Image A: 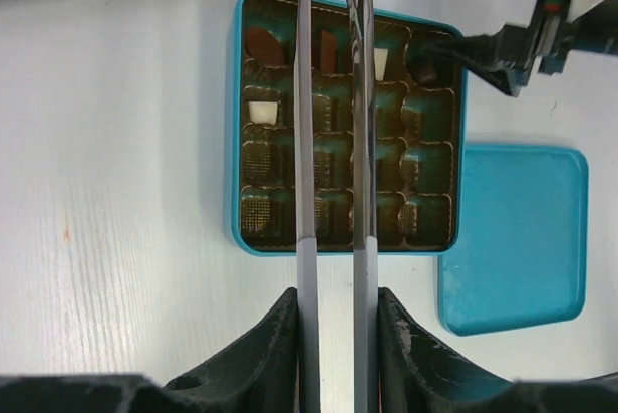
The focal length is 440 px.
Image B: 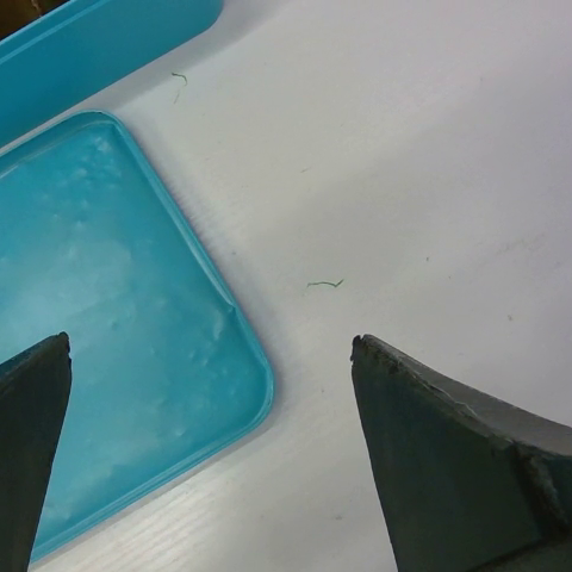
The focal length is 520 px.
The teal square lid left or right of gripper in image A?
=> right
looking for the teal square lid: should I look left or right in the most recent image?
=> left
